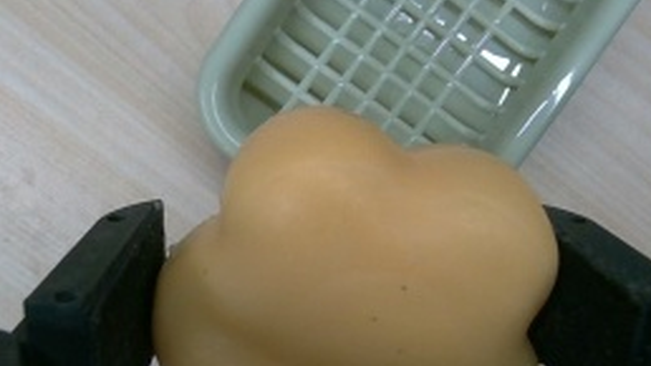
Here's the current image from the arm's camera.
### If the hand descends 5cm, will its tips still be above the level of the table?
Yes

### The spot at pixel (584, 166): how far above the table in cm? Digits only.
0.0

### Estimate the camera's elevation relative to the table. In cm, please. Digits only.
18.3

